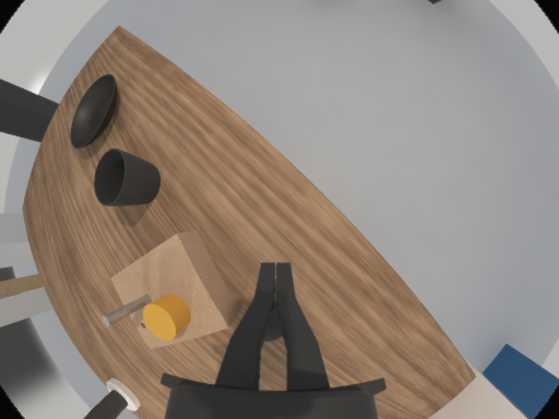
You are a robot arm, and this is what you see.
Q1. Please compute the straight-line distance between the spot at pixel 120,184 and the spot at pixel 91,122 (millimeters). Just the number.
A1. 192

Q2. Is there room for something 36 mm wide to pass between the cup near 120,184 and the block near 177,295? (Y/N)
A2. Y

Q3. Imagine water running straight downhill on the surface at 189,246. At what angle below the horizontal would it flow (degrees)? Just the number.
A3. 89

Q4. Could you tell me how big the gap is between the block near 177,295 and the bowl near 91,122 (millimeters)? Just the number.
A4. 196

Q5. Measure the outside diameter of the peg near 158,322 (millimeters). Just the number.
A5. 38

